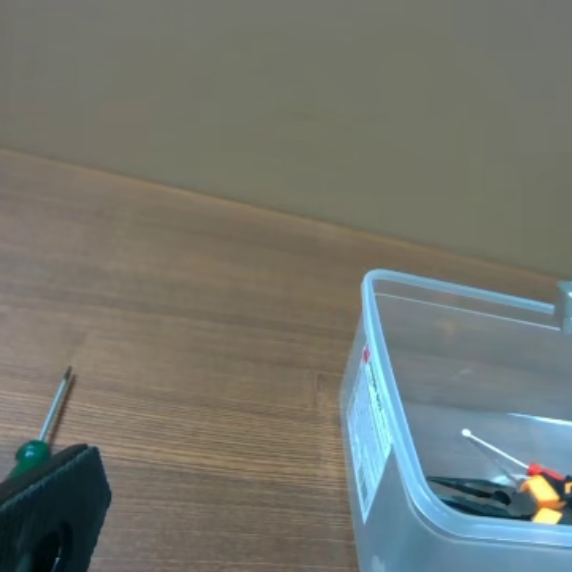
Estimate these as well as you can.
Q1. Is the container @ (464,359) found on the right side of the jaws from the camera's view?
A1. Yes

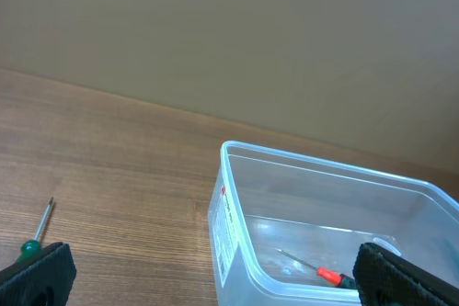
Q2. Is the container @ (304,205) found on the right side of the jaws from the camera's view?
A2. Yes

